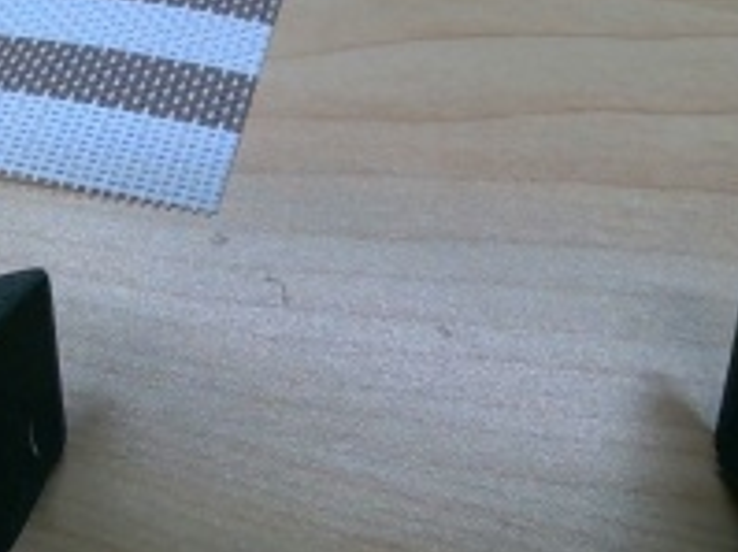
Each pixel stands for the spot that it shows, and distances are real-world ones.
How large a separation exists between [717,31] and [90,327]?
4.36 inches

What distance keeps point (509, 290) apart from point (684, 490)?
0.033m

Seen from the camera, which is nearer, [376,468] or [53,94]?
[376,468]

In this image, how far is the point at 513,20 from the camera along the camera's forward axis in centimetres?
13.5

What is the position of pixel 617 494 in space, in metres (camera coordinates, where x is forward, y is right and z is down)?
(0.100, 0.030, 0.026)

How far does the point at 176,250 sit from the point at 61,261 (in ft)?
0.053

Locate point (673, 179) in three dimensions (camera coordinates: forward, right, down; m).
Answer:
(0.122, 0.045, -0.014)

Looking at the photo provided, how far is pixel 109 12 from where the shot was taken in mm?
131

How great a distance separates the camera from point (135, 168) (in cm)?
11.7

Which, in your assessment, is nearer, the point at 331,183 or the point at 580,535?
the point at 580,535

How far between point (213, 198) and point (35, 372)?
4.5 cm

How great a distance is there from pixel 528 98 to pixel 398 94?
2.0cm

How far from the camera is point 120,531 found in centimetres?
9.4

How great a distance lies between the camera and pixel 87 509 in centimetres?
9.5

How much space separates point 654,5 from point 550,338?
0.067m

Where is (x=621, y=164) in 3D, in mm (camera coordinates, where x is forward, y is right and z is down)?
(123, 38, -17)

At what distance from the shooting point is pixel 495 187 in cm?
12.0

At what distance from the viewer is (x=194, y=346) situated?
0.105 m

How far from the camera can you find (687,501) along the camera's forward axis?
10.0 cm

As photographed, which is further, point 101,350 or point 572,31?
point 572,31

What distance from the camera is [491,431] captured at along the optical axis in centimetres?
10.3
